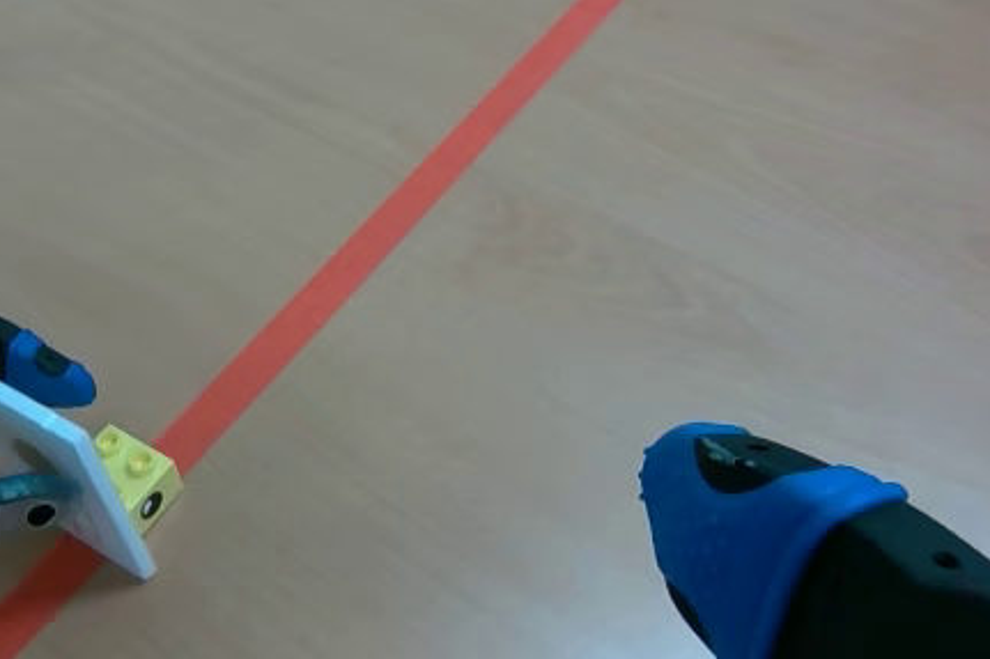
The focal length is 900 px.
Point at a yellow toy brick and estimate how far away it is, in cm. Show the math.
Pixel: (148, 478)
Opposite edges: (121, 431), (162, 510)
Apparent size = √((162 − 121)² + (510 − 431)²) = 89 px
Actual size ≈ 3.3 cm
Distance from the camera = focal length × actual size / apparent size = 900 × 3.3 / 89 = 33.4 cm
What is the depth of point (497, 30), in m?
0.485
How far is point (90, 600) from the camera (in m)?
0.321
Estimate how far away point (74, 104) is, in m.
0.465
